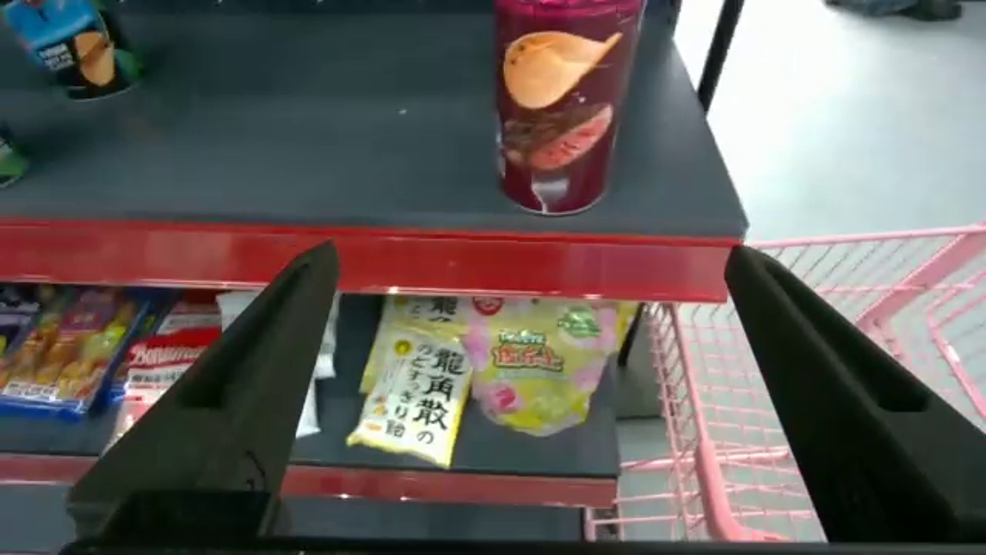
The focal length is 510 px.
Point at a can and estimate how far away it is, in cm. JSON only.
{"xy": [566, 39], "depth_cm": 21.0}
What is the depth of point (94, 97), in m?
0.38
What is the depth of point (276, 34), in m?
0.46
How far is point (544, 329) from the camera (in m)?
0.53
